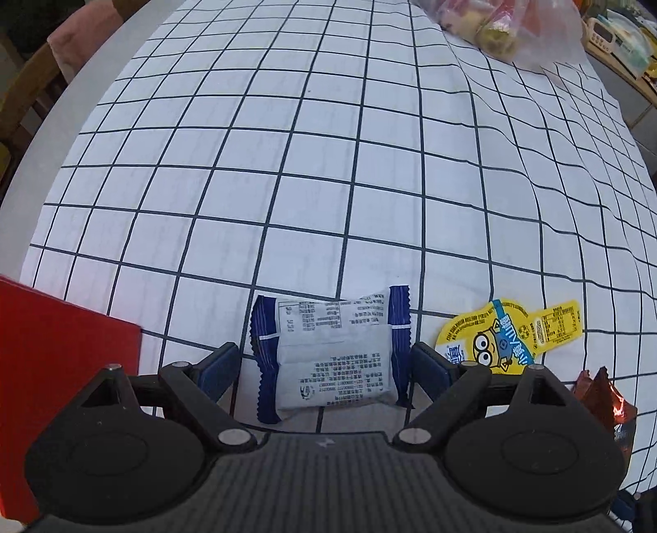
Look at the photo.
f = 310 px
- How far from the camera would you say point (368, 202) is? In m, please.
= 0.182
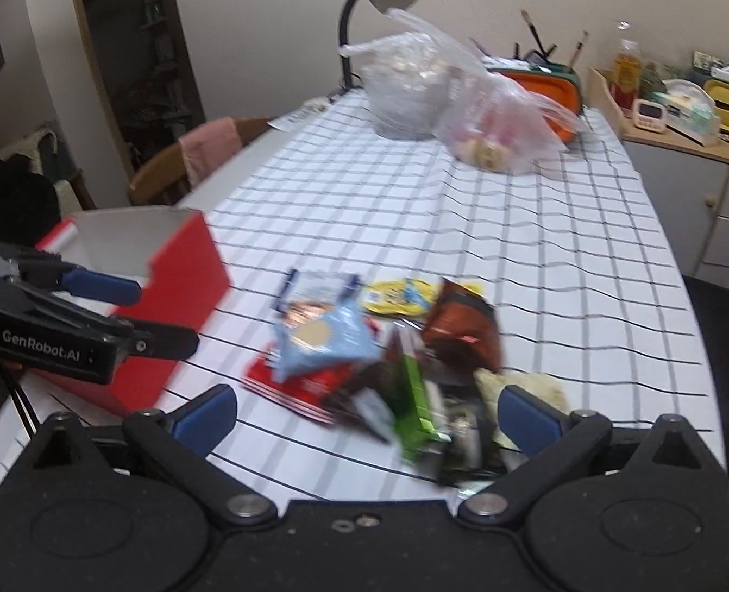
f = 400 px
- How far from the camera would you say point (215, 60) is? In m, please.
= 1.108
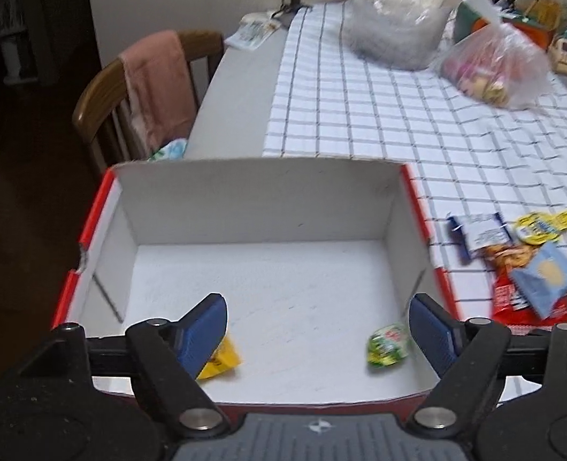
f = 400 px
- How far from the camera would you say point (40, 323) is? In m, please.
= 1.111
